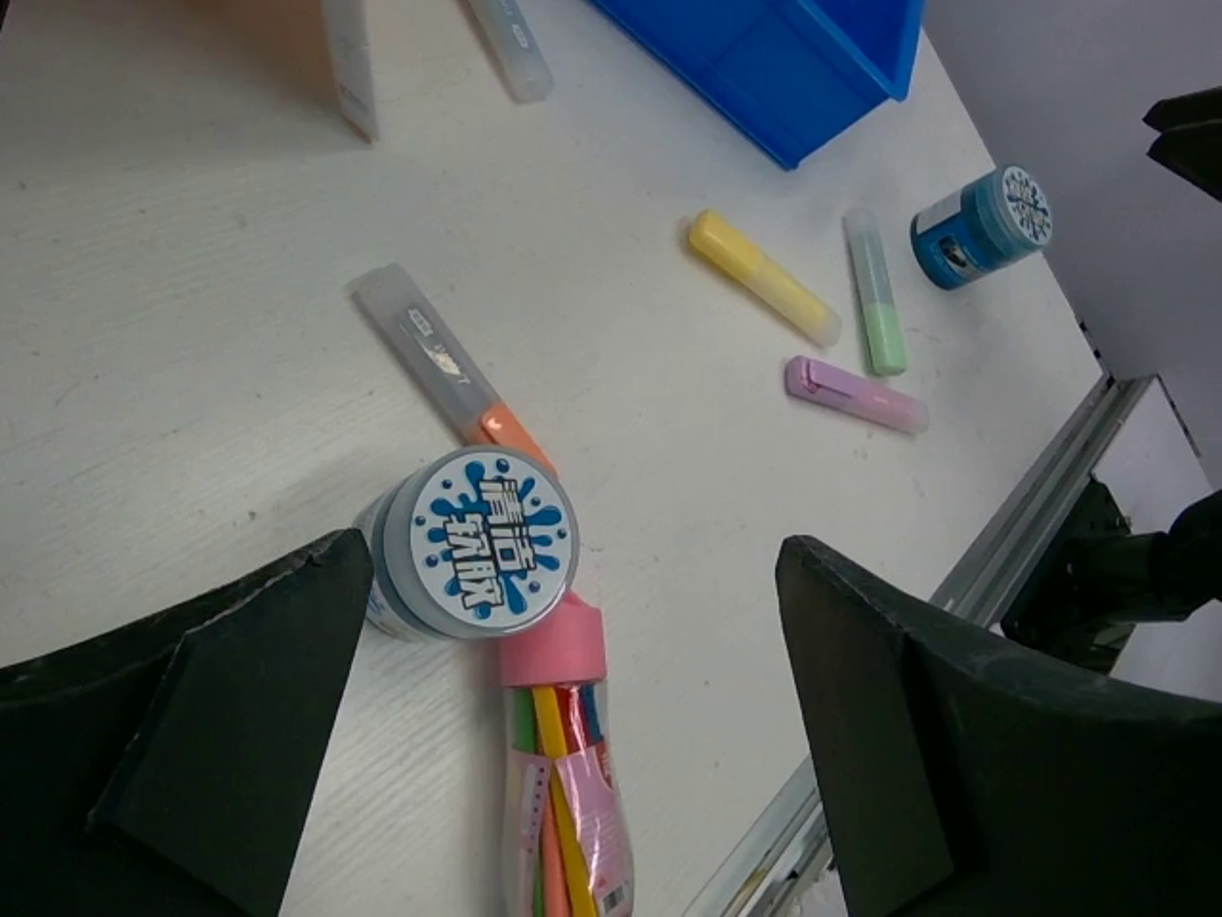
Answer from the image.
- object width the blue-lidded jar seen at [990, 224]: 6 cm
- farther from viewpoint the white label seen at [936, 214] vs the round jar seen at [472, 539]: the white label
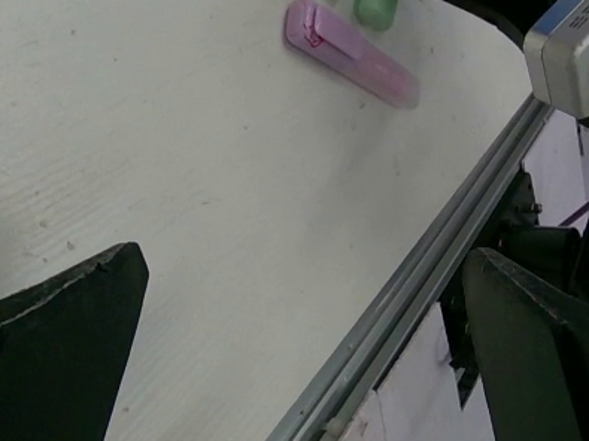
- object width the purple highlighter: 2 cm
